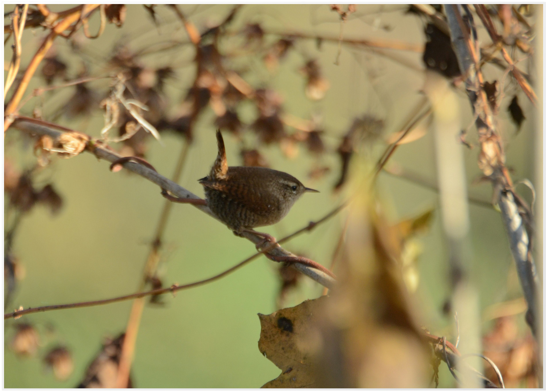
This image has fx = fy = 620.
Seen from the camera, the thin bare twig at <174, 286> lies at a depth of 0.383 meters.
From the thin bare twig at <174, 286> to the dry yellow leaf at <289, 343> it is 0.086 meters.
